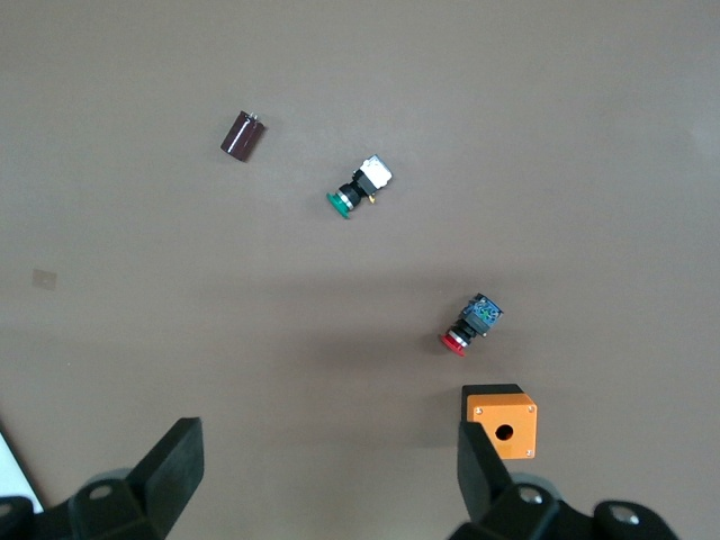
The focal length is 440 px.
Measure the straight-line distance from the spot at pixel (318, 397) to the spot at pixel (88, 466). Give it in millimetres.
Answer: 337 millimetres
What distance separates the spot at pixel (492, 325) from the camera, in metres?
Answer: 0.568 metres
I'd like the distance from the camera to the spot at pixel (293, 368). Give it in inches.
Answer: 22.7 inches
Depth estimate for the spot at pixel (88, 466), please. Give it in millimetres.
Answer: 596 millimetres
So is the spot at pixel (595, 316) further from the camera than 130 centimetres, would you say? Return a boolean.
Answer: false
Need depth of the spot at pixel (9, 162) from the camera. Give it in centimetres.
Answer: 53.2 centimetres
